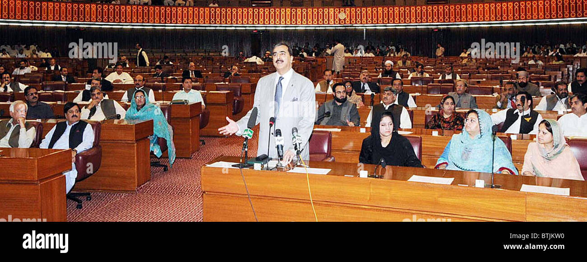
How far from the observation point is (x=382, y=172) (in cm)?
352

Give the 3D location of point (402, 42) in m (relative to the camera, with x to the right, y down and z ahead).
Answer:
(5.09, -4.16, 26.41)

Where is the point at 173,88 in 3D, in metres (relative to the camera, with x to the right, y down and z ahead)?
(-2.38, -0.84, 11.16)

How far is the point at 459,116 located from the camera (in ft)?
20.0

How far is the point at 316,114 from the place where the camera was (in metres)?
7.13

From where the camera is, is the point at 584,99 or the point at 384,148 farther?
the point at 584,99

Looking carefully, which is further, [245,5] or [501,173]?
[245,5]

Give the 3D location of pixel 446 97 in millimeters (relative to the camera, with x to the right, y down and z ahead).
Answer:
(1627, -357, 5984)

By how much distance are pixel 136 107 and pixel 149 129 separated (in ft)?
2.49

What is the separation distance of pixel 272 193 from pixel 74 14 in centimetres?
1923

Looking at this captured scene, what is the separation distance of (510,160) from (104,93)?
6.61 metres

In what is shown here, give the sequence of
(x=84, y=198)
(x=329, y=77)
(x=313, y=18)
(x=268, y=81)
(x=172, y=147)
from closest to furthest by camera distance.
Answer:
(x=268, y=81) → (x=84, y=198) → (x=172, y=147) → (x=329, y=77) → (x=313, y=18)

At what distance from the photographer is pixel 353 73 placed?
572 inches

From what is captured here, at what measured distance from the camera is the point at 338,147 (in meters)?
6.04

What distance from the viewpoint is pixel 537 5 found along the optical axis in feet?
68.7

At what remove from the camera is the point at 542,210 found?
291 centimetres

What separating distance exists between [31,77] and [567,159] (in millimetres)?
11668

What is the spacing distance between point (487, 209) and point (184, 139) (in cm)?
548

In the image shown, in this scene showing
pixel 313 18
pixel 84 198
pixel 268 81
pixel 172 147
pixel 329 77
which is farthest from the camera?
pixel 313 18

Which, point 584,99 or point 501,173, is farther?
point 584,99

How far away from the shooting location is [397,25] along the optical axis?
2397 cm

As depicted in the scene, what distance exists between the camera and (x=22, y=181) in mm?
4145

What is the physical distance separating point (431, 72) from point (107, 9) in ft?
41.0
